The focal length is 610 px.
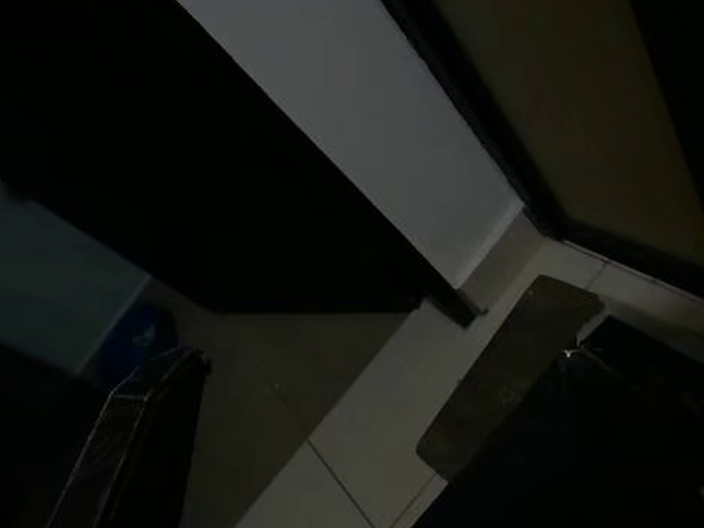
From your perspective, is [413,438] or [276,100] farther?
[413,438]

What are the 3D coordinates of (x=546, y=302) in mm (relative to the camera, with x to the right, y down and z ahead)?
(338, 67, 1058)

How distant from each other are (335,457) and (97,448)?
1114mm

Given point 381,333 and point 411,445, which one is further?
point 381,333

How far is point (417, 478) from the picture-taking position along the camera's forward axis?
1.004 metres

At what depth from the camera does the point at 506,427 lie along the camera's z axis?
96.6 cm

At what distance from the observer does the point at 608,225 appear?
971 millimetres

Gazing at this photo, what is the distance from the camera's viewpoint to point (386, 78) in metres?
0.862

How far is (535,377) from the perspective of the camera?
0.990m

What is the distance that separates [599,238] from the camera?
1026 millimetres

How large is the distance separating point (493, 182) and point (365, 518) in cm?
60.8

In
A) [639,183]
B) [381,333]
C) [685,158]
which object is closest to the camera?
[685,158]

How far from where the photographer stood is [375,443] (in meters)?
1.098

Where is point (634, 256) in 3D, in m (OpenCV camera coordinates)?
(0.450, -0.012, 0.976)

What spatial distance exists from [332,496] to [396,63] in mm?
740

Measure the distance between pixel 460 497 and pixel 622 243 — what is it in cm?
47.9

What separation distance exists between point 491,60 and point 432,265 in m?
0.341

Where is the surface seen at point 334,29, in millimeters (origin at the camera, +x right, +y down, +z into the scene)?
(-23, -302, 798)

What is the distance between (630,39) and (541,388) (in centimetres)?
55.7

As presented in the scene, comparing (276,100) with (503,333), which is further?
(503,333)

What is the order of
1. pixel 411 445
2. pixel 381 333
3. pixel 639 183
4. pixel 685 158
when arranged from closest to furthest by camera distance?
pixel 685 158 < pixel 639 183 < pixel 411 445 < pixel 381 333

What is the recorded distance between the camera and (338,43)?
2.655 feet

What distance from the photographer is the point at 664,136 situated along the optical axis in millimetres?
685
